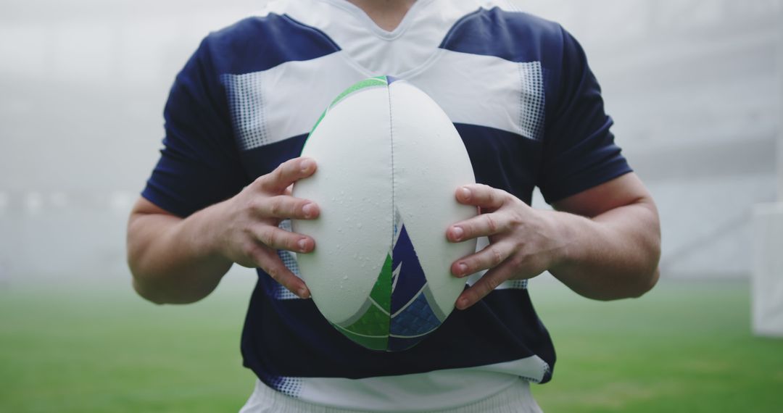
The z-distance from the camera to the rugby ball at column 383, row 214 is 102.7 cm.
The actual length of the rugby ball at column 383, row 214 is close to 28.0 cm.
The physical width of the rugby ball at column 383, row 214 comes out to 18.4 cm.
